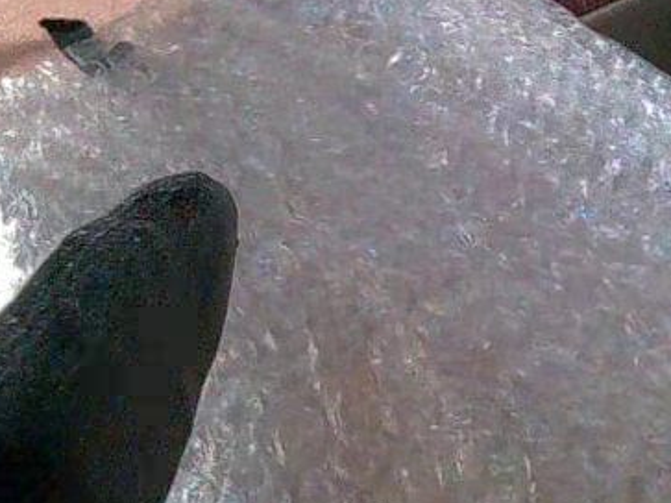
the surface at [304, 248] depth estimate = 16 cm
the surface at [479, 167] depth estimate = 17 cm
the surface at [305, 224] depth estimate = 17 cm
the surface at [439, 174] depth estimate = 17 cm
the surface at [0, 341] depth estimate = 7 cm
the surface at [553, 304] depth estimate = 15 cm
